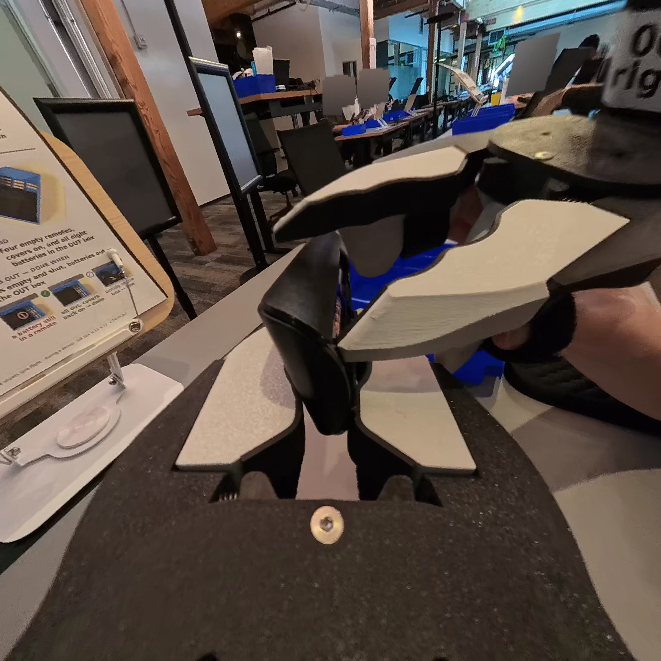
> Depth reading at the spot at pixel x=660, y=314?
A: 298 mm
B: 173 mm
B
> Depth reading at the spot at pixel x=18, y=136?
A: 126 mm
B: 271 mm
B
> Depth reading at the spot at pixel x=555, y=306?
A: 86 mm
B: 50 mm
A
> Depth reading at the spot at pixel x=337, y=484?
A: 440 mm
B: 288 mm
B
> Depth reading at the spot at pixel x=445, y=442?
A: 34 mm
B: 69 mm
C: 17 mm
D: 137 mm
B
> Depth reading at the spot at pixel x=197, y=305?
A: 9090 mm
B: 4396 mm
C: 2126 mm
C
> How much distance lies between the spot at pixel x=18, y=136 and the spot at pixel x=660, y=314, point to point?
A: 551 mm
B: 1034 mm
A
